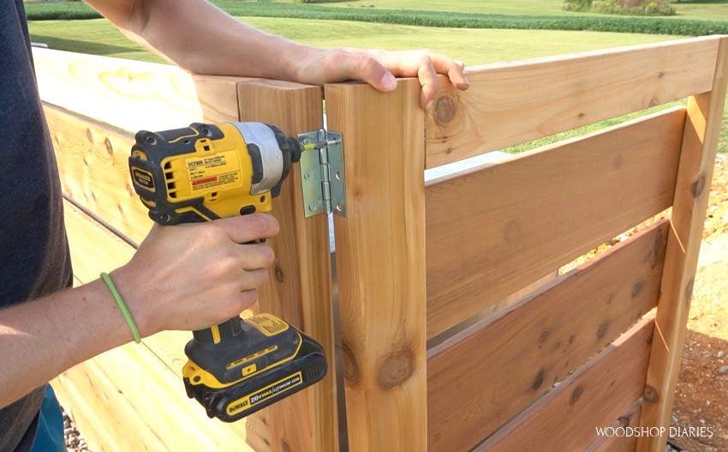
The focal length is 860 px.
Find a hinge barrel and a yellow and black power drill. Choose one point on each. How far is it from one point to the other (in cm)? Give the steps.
Hinge barrel: pixel (322, 174), depth ~ 71.4 cm
Yellow and black power drill: pixel (211, 195), depth ~ 64.2 cm
Offset in the image plane ~ 8.1 cm
Depth offset = 71.4 - 64.2 = 7.2 cm
Straight-line distance = sqrt(offset in the image plane**2 + depth offset**2) = sqrt(8.1**2 + 7.2**2) = 10.8 cm
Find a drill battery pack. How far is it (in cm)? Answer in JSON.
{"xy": [251, 370], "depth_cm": 68.7}
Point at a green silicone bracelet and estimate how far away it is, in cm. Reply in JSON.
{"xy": [122, 306], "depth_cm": 64.2}
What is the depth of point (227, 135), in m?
0.64
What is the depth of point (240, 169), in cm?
64.2
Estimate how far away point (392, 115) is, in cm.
70.8
